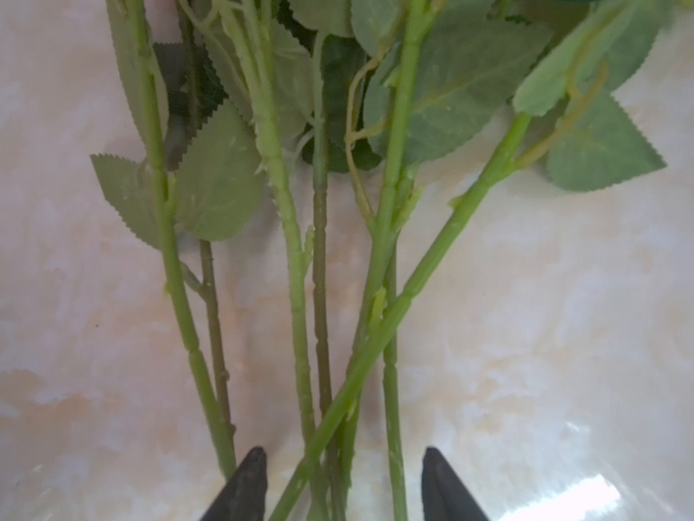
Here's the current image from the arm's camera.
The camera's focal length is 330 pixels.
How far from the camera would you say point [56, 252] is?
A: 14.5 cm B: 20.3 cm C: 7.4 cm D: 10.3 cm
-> A: 14.5 cm
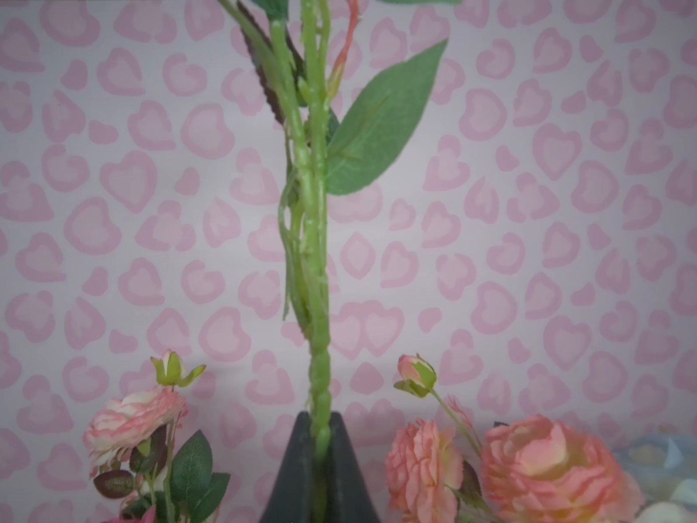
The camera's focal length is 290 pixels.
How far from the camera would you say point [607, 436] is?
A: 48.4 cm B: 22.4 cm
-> A: 48.4 cm
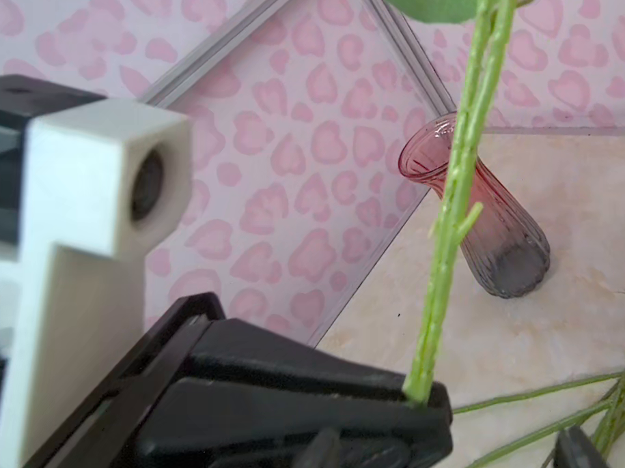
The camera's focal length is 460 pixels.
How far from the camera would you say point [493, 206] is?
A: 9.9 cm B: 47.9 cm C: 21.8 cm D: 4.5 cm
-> B: 47.9 cm
